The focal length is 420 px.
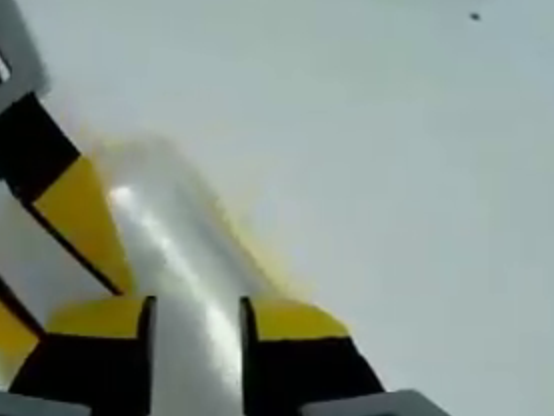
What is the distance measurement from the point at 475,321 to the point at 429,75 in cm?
17.9

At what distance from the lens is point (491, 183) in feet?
0.832

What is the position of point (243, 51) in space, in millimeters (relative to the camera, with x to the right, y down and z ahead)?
(-24, -119, 305)

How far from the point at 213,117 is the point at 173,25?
10.9 cm

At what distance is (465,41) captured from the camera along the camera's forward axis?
1.023 ft

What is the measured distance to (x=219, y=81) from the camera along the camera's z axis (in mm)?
292

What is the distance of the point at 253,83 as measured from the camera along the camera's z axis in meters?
0.291

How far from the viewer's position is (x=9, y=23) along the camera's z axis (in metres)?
0.085

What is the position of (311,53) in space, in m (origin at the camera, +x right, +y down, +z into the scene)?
(0.028, -0.114, 0.303)

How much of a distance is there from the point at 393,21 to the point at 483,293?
22.6 cm

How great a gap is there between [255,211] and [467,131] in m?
0.156

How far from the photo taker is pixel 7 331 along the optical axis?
100 millimetres

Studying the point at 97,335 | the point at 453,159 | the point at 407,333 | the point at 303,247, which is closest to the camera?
the point at 97,335

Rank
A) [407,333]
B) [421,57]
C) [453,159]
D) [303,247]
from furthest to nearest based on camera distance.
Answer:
[421,57], [453,159], [303,247], [407,333]

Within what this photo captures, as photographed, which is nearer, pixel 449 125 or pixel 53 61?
pixel 449 125

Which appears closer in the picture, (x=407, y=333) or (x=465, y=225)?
(x=407, y=333)

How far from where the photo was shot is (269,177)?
0.842 feet

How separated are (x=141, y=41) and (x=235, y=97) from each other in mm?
103

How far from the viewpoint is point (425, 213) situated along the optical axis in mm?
246

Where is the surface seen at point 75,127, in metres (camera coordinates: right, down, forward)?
(-0.142, -0.054, 0.271)

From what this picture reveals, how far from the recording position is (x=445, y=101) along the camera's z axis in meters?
0.283

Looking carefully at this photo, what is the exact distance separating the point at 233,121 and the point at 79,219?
0.590 ft

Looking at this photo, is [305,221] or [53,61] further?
[53,61]
